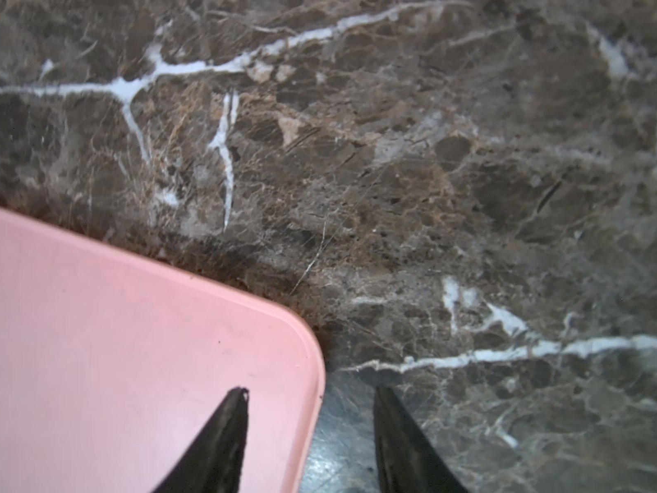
What's the distance to point (150, 345) from the camera position? About 15.3 centimeters.
How far away does point (470, 328) sit from the point where this was shot? Maybe 14.4 centimeters.
Distance of point (109, 445) from the lens? The camera is 15.8 centimeters from point (109, 445).
how far point (195, 418) from point (109, 445) The distance is about 6.1 centimeters.
Check whether the distance from the camera to point (185, 333) exceeds 20 centimeters. No.
What's the camera depth reading for point (195, 418)? 15.3 centimeters, roughly.
